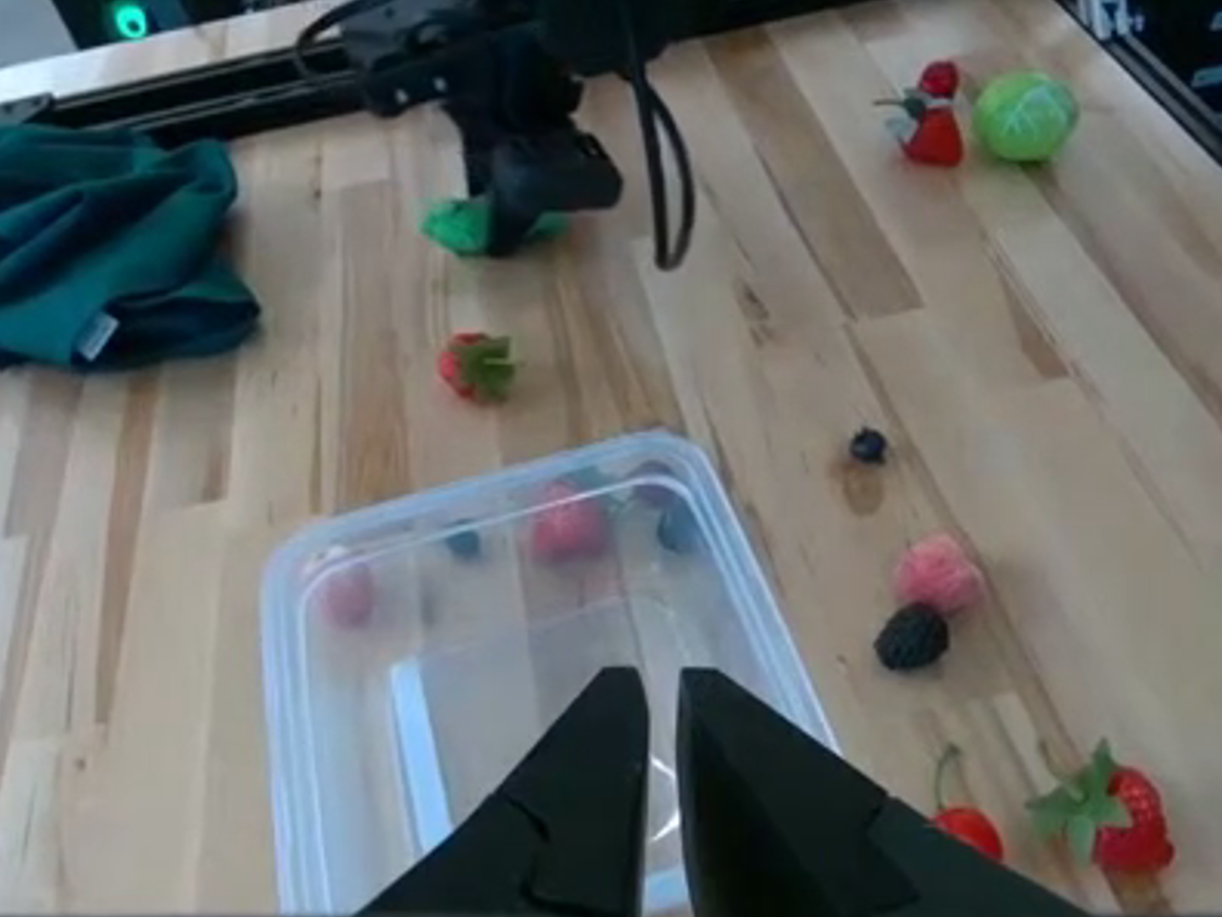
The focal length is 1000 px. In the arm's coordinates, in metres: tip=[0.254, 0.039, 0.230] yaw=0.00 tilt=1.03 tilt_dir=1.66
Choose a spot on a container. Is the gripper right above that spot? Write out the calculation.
Container: pixel (458, 600)
Where the gripper would land: below the image
Error right in the image ~ -0.105 m
Error up in the image ~ 0.200 m
Image right, in the arm's axes = (cos(yaw), sin(yaw)) = (cos(0.00), sin(0.00)) = (1.000, 0.000)
Image up, in the arm's axes = (-sin(yaw), cos(yaw)) = (0.000, 1.000)
Move = error right * image right + error up * image up = -0.105 * (1.000, 0.000) + 0.200 * (0.000, 1.000) = (-0.105, 0.200) m
New position = tip + move = (0.254, 0.039) + (-0.105, 0.200) = (0.149, 0.239) m
Length of the move = sqrt((-0.105)**2 + 0.200**2) = 0.226 m
Lined up (within 0.02 m)? 0.226 >= 0.02, so no
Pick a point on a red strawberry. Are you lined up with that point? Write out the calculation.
Red strawberry: pixel (572, 523)
Where the gripper would land: below the image
Error right in the image ~ -0.054 m
Error up in the image ~ 0.235 m
Image right, in the arm's axes = (cos(yaw), sin(yaw)) = (cos(0.00), sin(0.00)) = (1.000, 0.000)
Image up, in the arm's axes = (-sin(yaw), cos(yaw)) = (0.000, 1.000)
Move = error right * image right + error up * image up = -0.054 * (1.000, 0.000) + 0.235 * (0.000, 1.000) = (-0.054, 0.235) m
New position = tip + move = (0.254, 0.039) + (-0.054, 0.235) = (0.200, 0.274) m
Length of the move = sqrt((-0.054)**2 + 0.235**2) = 0.241 m
Lined up (within 0.02 m)? 0.241 >= 0.02, so no
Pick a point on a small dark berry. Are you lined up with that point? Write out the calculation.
Small dark berry: pixel (908, 646)
Where the gripper would land: below the image
Error right in the image ~ 0.076 m
Error up in the image ~ 0.152 m
Image right, in the arm's axes = (cos(yaw), sin(yaw)) = (cos(0.00), sin(0.00)) = (1.000, 0.000)
Image up, in the arm's axes = (-sin(yaw), cos(yaw)) = (0.000, 1.000)
Move = error right * image right + error up * image up = 0.076 * (1.000, 0.000) + 0.152 * (0.000, 1.000) = (0.076, 0.152) m
New position = tip + move = (0.254, 0.039) + (0.076, 0.152) = (0.330, 0.191) m
Length of the move = sqrt(0.076**2 + 0.152**2) = 0.170 m
Lined up (within 0.02 m)? 0.170 >= 0.02, so no
